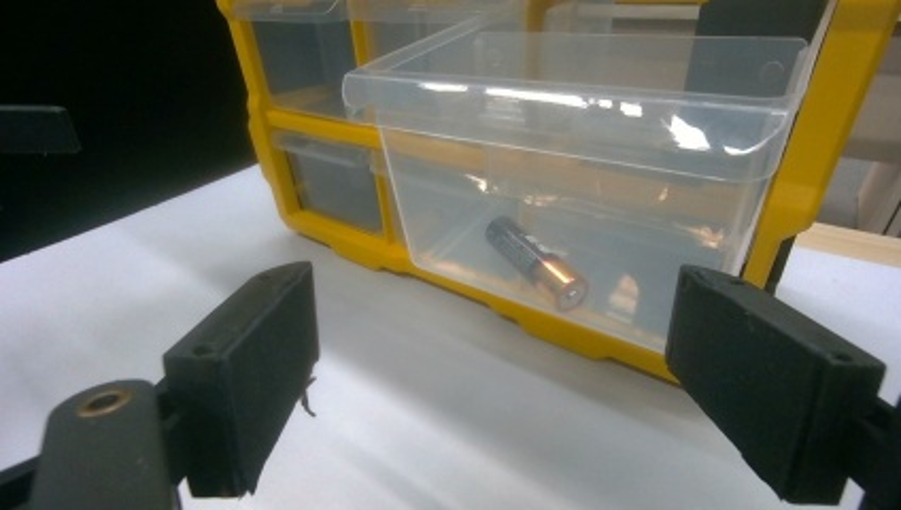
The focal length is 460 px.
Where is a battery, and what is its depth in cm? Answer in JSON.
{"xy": [536, 260], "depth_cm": 15.0}
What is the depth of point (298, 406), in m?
0.27
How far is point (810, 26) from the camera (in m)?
0.16
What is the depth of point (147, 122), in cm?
65.2
